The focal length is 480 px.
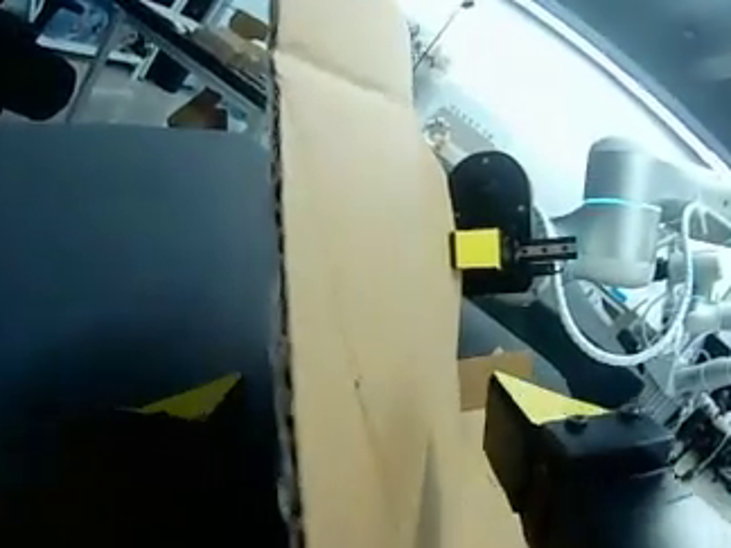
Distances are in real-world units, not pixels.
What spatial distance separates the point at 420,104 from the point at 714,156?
3146 mm

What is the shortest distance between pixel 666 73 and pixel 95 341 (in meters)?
4.932

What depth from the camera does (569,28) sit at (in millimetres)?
3742

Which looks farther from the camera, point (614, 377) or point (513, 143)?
point (513, 143)

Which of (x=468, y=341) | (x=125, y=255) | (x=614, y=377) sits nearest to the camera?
(x=125, y=255)

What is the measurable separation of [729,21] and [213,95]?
4.062 metres

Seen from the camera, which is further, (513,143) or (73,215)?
(513,143)

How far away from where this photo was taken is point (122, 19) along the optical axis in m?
1.301

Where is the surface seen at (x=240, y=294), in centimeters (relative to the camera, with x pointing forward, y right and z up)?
(38.1, -10.2, -1.8)

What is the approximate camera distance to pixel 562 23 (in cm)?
375.3

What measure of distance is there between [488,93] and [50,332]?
189.42 inches

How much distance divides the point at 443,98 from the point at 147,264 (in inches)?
182.43

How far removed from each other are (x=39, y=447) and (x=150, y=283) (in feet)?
0.550

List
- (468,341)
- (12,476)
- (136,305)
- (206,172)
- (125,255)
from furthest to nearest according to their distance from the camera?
(468,341), (206,172), (125,255), (136,305), (12,476)

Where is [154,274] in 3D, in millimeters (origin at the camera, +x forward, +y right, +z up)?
(326, -155, -3)

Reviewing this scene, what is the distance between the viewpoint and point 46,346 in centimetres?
20.9

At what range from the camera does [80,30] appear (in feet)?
7.341

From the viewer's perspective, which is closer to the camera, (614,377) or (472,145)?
(614,377)

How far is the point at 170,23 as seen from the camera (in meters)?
1.296

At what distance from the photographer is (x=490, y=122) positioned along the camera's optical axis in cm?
448.8

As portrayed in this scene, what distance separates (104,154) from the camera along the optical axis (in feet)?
1.339

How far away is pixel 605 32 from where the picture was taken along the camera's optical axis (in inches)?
143.68

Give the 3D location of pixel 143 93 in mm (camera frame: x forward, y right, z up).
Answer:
(2875, -1563, 1217)
